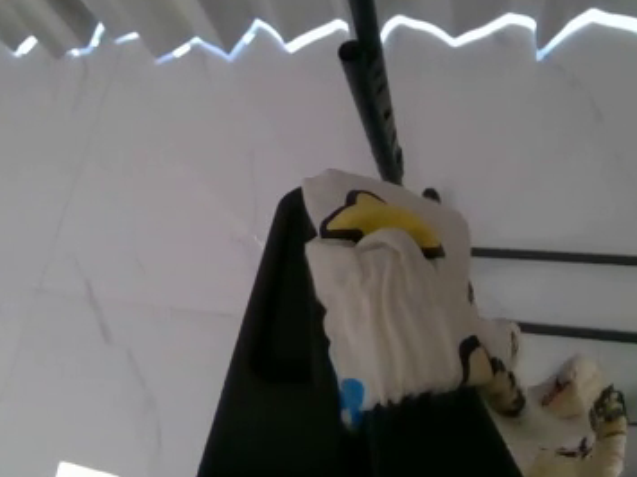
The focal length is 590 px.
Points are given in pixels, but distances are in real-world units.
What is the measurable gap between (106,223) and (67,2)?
634 mm

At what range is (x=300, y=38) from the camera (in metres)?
1.444

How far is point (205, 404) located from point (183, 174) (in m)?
0.547

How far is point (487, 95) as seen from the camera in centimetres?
129.0

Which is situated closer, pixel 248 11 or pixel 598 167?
pixel 598 167

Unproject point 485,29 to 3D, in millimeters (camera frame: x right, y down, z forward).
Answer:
(375, -473, 1329)

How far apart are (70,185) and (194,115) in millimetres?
372

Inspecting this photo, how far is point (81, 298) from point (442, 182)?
0.860 m

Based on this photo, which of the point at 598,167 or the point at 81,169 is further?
the point at 81,169

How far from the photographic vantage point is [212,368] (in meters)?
1.201

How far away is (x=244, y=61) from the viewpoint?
1.473 metres

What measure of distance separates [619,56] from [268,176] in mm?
787

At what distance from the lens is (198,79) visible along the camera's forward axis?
148.5 centimetres

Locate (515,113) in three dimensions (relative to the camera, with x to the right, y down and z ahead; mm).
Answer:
(416, -265, 1261)

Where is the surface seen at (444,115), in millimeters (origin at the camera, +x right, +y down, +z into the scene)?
(274, -270, 1297)

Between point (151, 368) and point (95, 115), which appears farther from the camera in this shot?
point (95, 115)

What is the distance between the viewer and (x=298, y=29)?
1419 mm

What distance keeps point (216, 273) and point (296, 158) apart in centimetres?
32.1

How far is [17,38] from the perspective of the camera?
1.654m

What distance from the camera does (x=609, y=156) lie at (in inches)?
46.66

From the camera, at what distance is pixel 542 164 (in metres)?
1.212
